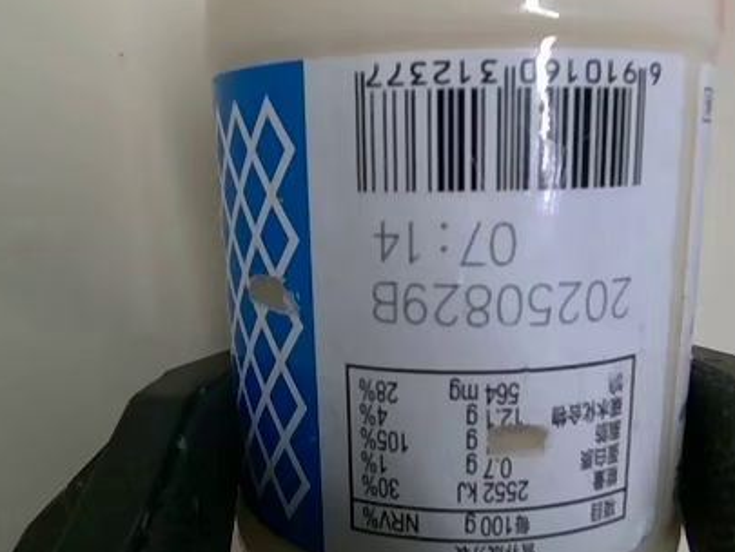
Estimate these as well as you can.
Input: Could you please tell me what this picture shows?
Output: It shows a close-up of an upside-down bottle or jar with a printed label, positioned between two dark gripper fingers.
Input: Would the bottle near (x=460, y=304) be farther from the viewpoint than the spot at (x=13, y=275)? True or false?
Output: false
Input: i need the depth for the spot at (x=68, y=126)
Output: 91 millimetres
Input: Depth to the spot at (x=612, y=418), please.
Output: 68 millimetres
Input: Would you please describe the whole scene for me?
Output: A pale container is seen up close and upside down, with dark gripper fingers on either side of it. Its label has a barcode, a printed date and time, a nutrition table and a blue panel with a white lattice pattern, and it is worn through in a couple of spots. The background is plain and pale.
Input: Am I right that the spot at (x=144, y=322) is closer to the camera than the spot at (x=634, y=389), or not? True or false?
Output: false
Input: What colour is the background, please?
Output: The background is off-white.
